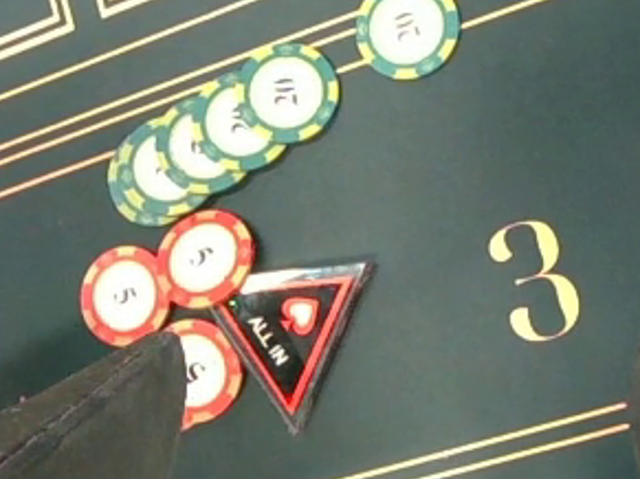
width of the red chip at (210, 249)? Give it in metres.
0.038
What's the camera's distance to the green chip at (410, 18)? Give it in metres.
0.328
